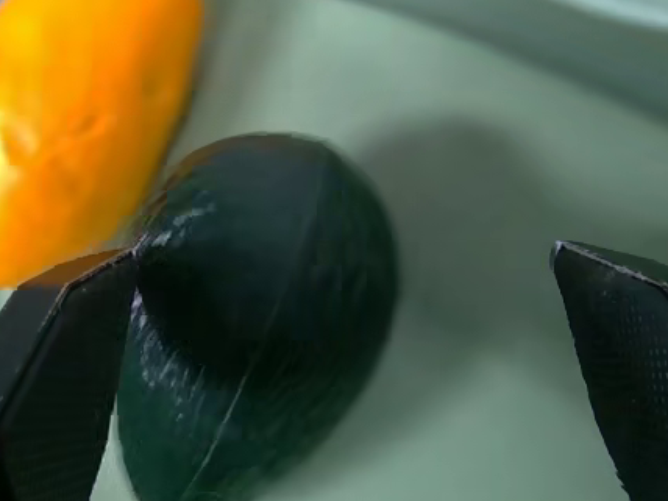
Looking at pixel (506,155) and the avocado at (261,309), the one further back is pixel (506,155).
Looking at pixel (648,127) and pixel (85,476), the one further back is pixel (648,127).
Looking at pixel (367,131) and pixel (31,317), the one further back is pixel (367,131).
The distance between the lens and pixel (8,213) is 14.9 cm.
